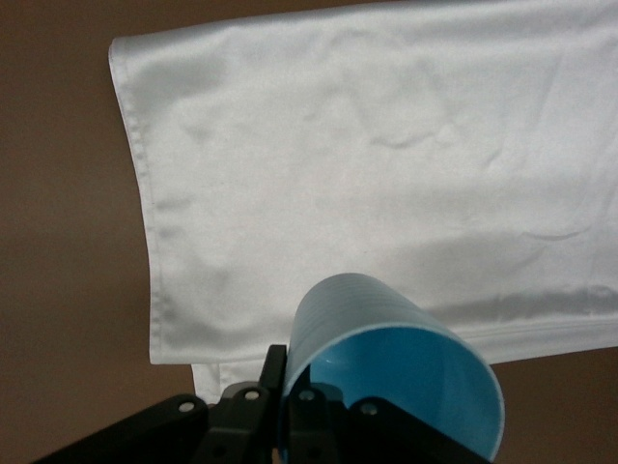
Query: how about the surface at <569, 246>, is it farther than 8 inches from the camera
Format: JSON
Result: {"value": true}
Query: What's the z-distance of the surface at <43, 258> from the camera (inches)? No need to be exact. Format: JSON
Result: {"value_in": 14}
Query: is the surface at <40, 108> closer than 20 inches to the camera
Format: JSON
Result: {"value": true}
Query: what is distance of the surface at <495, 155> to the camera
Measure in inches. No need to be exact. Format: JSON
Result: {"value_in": 14}
